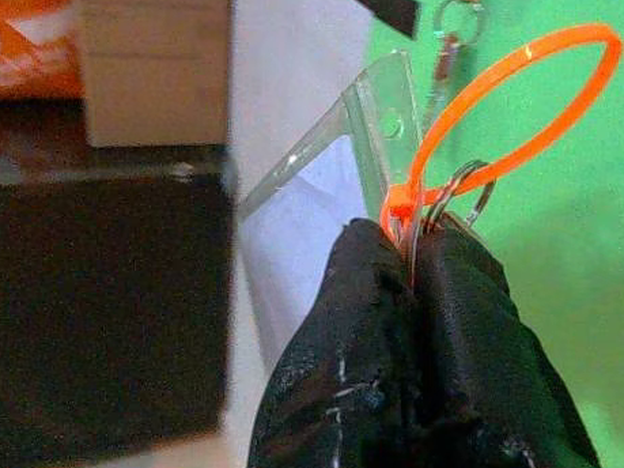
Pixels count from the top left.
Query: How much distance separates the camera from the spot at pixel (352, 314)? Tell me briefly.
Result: Maybe 6.8 cm.
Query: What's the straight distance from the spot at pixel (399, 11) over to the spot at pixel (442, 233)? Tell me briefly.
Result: ~21.7 cm
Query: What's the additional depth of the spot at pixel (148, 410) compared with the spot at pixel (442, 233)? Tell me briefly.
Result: 77.1 cm farther.
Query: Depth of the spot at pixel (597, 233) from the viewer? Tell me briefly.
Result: The spot at pixel (597, 233) sits about 16.3 cm away.
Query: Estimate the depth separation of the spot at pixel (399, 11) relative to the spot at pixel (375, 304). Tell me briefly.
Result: My estimate is 20.2 cm.
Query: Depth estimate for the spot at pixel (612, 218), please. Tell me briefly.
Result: Somewhere near 15.7 cm.
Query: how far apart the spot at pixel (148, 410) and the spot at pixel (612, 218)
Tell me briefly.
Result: It's about 82.2 cm.
